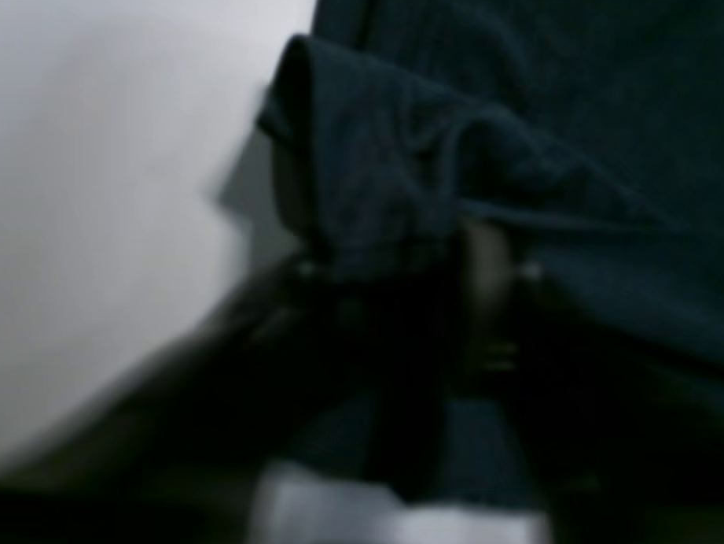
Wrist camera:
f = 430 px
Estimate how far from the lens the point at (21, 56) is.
It's roughly 9.8 cm from the lens.
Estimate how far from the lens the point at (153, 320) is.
It's roughly 10.7 cm from the lens.
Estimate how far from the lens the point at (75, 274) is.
It's roughly 10.3 cm from the lens.
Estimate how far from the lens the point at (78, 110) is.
It's roughly 10.0 cm from the lens.
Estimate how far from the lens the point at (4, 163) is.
It's roughly 9.9 cm from the lens.
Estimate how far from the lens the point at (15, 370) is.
It's roughly 10.3 cm from the lens.
